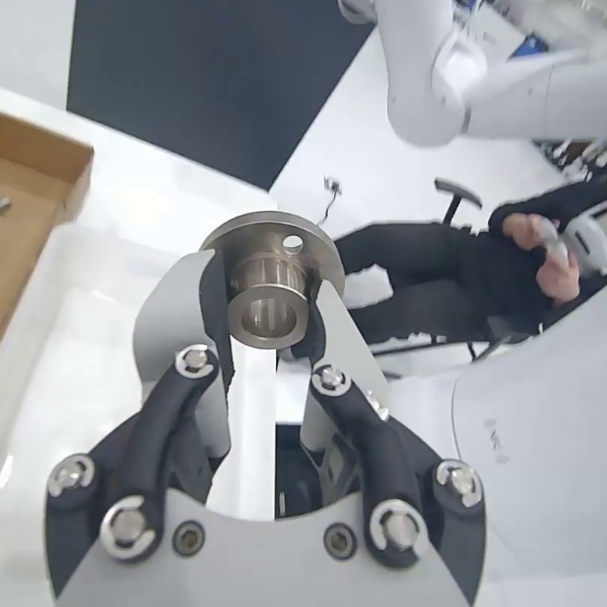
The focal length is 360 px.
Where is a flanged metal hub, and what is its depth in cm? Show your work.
Pixel: (254, 279)
Endpoints: (256, 212), (300, 340)
Size in pixels = sqrt((300 - 256)**2 + (340 - 212)**2) = 135 px
Real size ~ 5.0 cm
Depth = focal length * real size / size in pixels = 360 * 5.0 / 135 = 13.3 cm
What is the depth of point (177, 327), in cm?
9.7
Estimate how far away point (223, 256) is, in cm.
12.7
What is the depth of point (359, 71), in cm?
358.4
